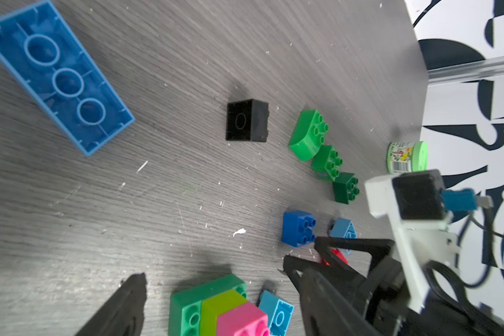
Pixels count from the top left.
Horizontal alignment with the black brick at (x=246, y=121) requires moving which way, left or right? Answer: Right.
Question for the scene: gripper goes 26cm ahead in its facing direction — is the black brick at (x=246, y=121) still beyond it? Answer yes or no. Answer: No.
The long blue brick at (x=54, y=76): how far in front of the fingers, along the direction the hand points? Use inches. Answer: Approximately 2.0in.
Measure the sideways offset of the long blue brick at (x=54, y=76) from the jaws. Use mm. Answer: Left 78mm.
